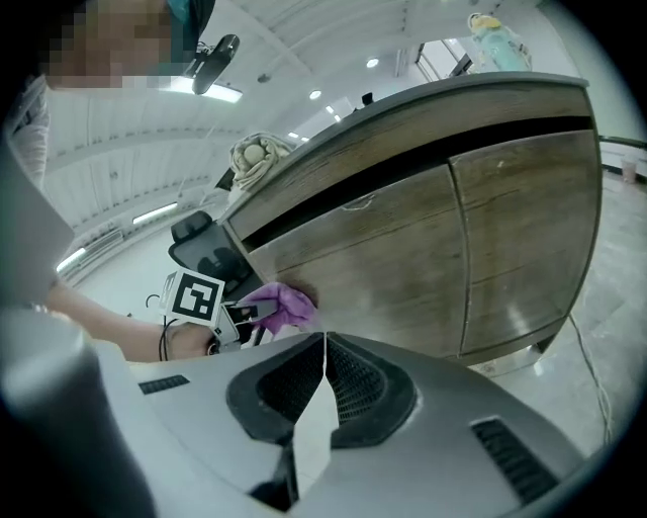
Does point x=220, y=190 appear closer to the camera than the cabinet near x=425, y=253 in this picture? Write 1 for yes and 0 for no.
0

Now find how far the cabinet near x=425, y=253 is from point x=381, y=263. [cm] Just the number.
6.7

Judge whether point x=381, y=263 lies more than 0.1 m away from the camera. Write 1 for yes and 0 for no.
1

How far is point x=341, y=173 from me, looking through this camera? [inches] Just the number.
7.1

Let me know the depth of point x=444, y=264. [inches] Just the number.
7.9

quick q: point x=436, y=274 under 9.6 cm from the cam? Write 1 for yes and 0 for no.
0

